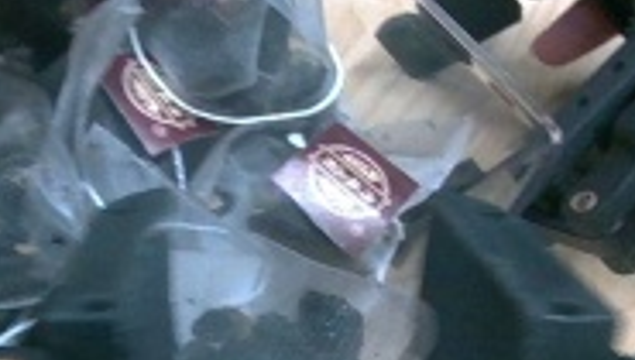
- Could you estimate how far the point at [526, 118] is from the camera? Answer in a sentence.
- The camera is separated from the point at [526, 118] by 0.182 m.
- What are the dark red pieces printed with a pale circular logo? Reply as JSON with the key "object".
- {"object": "tags"}
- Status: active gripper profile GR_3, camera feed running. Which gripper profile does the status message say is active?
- The active gripper profile is GR_3.
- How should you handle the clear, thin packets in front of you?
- Grip them gently so the thin see-through material doesn't tear and spill what's inside.
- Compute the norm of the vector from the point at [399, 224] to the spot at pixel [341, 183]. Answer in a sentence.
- From the point at [399, 224] to the spot at pixel [341, 183] it is 0.013 m.
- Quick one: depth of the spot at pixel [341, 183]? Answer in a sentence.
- The spot at pixel [341, 183] sits 0.136 m from the camera.
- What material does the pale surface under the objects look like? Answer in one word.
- Wood
